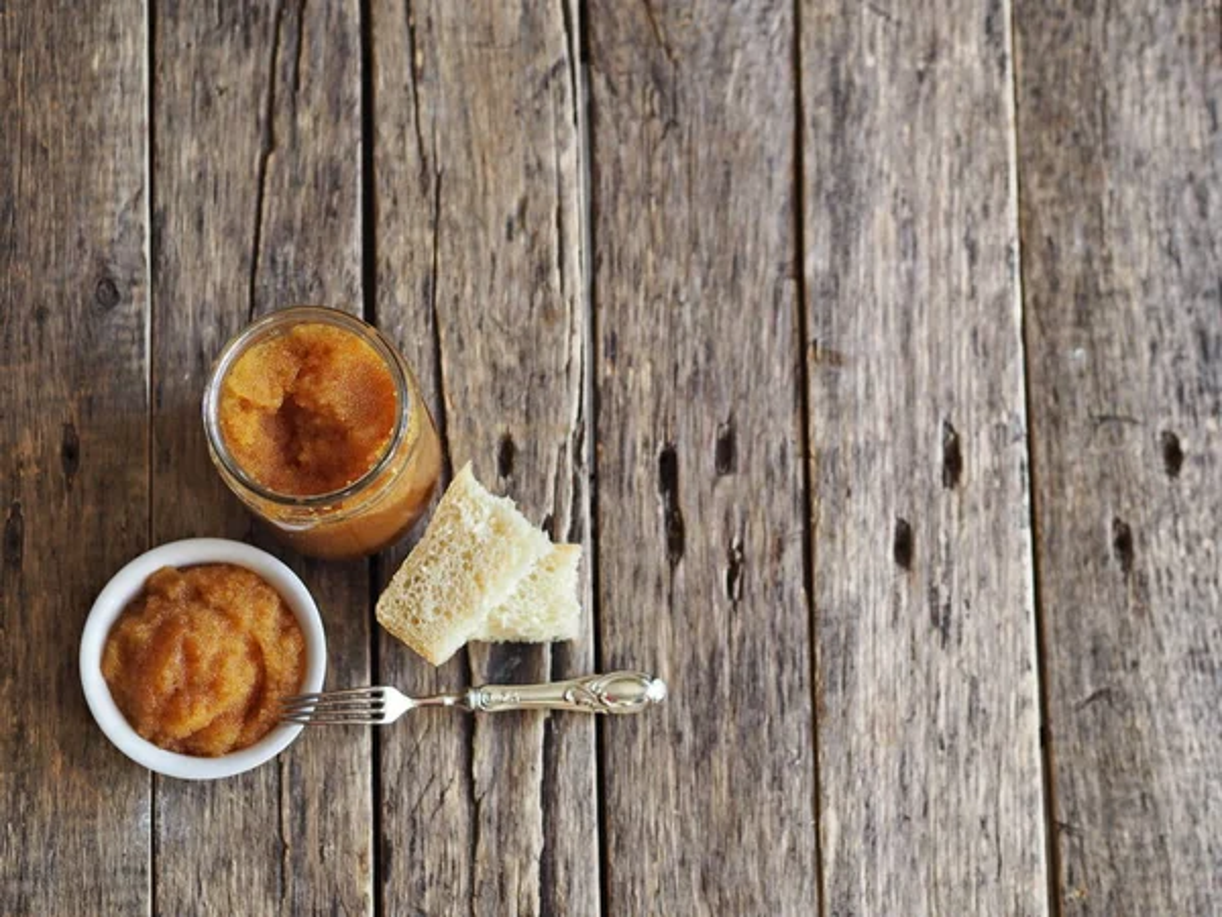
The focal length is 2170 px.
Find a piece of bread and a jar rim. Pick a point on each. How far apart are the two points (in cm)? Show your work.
Piece of bread: pixel (459, 569), depth ≈ 87.6 cm
Jar rim: pixel (290, 322), depth ≈ 85.1 cm
Difference across the image ≈ 11.7 cm
Depth difference = 87.6 - 85.1 = 2.5 cm
Total distance = sqrt(difference across the image^2 + depth difference^2) = sqrt(11.7^2 + 2.5^2) = 12.0 cm
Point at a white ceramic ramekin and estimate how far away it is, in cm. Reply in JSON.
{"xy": [131, 589], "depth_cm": 87.2}
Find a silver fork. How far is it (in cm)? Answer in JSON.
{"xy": [477, 697], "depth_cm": 89.3}
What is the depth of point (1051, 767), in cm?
91.9
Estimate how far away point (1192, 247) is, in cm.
93.8
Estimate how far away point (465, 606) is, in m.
0.872
